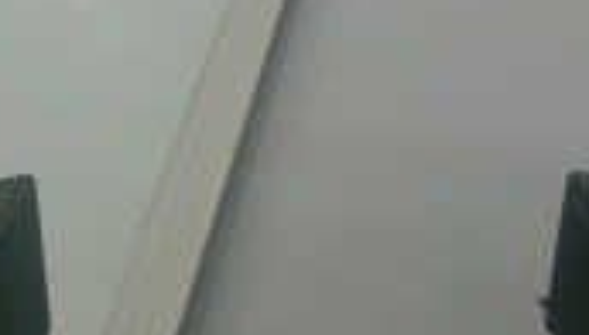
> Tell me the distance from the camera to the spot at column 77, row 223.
18.6 centimetres
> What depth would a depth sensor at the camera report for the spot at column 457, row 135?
20.0 centimetres
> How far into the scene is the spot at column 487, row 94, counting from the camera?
20.8 centimetres
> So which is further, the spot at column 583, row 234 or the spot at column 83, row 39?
the spot at column 83, row 39
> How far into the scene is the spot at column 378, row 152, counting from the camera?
19.9 centimetres
